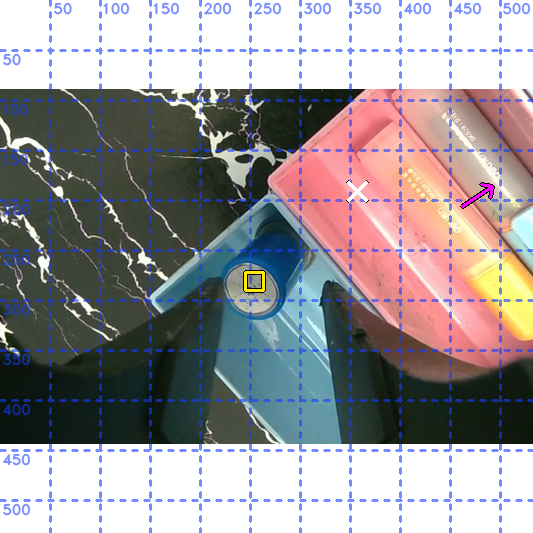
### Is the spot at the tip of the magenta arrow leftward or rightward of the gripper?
right

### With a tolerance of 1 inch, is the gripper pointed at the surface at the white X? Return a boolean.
false

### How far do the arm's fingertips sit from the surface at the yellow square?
0.3 inches

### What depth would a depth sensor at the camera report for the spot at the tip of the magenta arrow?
6.5 inches

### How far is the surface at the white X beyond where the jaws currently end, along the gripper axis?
2.4 inches

